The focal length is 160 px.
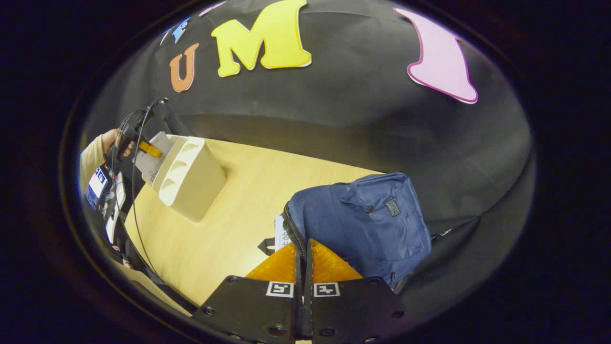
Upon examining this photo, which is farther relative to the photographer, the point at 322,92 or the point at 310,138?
the point at 310,138

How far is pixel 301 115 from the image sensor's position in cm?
38.9

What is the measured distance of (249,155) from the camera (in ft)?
1.962

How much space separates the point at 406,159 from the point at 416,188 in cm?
14.9

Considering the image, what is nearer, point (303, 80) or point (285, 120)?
point (303, 80)

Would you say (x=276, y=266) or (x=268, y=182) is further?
(x=268, y=182)

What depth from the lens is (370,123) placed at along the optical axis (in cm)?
32.4

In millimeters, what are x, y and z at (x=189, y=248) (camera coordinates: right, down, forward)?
(-374, 233, 379)

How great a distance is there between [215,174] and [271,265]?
0.460m

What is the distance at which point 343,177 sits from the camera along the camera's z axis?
502mm

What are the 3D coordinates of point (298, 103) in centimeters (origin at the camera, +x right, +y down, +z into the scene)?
(-1.1, -24.2, 35.6)

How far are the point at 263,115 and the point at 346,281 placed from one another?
1.670 ft

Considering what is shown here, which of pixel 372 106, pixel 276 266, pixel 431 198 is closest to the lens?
pixel 276 266

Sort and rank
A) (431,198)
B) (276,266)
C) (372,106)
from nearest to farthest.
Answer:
(276,266), (372,106), (431,198)

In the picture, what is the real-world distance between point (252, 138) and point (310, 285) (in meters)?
0.617

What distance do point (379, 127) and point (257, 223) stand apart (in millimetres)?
433

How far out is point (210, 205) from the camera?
0.472 m

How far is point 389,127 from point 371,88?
11.5 centimetres

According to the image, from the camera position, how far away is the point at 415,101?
216 mm

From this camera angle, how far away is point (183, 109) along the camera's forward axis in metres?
0.520

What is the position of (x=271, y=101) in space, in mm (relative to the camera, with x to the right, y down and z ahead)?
(-88, -271, 378)

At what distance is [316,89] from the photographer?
0.300 meters

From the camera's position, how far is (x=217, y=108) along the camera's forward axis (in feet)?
1.568
